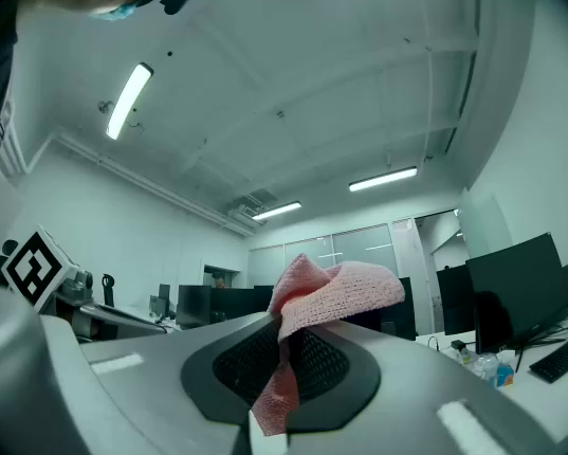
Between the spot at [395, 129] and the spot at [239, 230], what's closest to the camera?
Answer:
the spot at [395, 129]
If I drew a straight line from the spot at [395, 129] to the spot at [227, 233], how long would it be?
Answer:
~14.4ft
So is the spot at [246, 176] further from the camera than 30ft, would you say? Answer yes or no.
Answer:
no
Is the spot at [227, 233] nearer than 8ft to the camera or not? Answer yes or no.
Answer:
no
